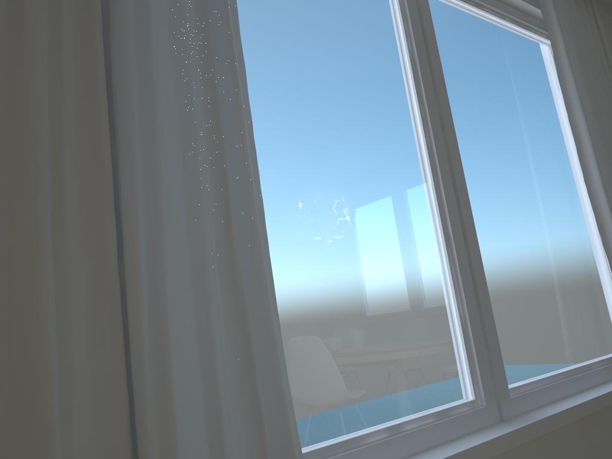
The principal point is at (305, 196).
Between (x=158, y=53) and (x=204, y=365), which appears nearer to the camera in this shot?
(x=204, y=365)

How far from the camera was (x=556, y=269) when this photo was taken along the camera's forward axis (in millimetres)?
2440

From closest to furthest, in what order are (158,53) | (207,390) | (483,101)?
(207,390) → (158,53) → (483,101)

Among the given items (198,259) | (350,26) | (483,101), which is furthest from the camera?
(483,101)

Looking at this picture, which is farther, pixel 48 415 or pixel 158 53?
pixel 158 53

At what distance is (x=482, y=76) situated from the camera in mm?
2502

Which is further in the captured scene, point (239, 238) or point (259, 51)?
point (259, 51)

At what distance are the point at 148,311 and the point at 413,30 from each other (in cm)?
166

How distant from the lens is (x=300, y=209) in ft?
5.30

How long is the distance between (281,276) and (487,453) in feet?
2.78

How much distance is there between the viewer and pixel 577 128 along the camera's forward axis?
2.69 m

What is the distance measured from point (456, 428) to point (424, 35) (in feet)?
5.04

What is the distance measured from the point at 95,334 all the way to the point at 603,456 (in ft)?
6.75

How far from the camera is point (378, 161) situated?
1.89 meters

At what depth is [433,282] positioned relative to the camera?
190 cm

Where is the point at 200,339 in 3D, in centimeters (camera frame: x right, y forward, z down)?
(-22, 110, 30)

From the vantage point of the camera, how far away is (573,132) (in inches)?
106

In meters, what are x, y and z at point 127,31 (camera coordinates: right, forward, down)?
(-0.40, 1.20, -0.37)

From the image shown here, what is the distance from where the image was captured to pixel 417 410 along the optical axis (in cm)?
168

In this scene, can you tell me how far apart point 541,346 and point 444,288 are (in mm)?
614

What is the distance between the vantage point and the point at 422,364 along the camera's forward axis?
5.76ft

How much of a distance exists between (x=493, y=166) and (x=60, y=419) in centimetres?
198

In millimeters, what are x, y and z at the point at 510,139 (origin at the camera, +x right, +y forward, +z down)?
(965, 2502, -268)
